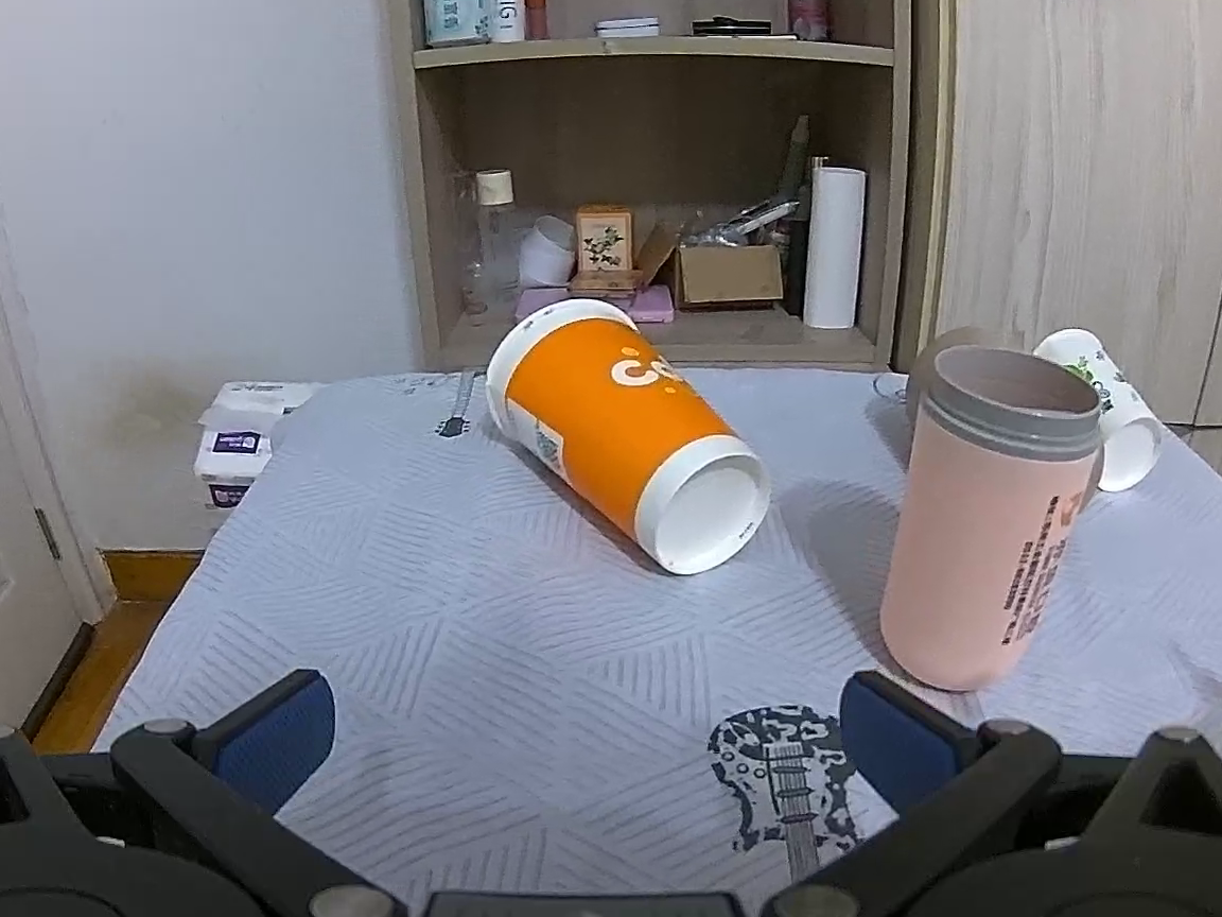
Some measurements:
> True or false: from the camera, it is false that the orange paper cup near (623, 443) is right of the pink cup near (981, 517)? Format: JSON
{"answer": "true"}
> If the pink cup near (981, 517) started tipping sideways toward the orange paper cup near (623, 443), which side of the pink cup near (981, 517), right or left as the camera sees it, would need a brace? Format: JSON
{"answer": "left"}
